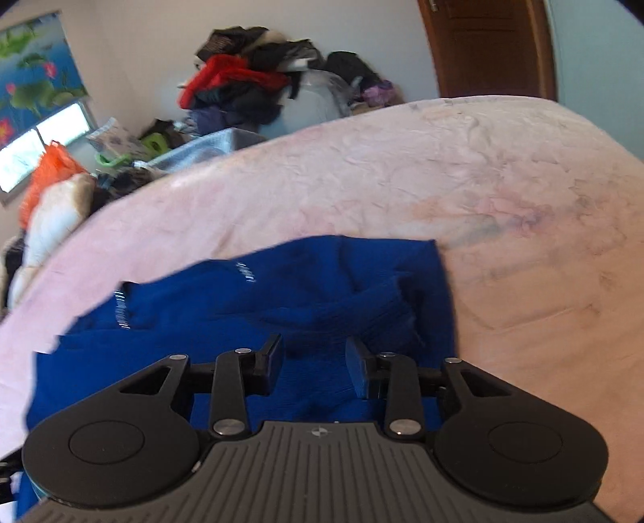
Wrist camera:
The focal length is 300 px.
How far from the camera would you say the point at <201, 81> is? In cm, please.
=> 144.4
Estimate the distance from the camera to the point at <217, 209>. In cm, please.
=> 40.3
Do you think the point at <135, 44> or the point at <169, 158> is closer to the camera?
=> point at <169, 158>
The point at <135, 44> to the point at <201, 81>, how far? In cm, please.
=> 149.5
Find the depth of the point at <318, 352>. In cm, please.
=> 15.3
I need the actual distance from the point at <133, 283> to the point at <318, 352>, not the on-screen one. In cm, please.
=> 28.6
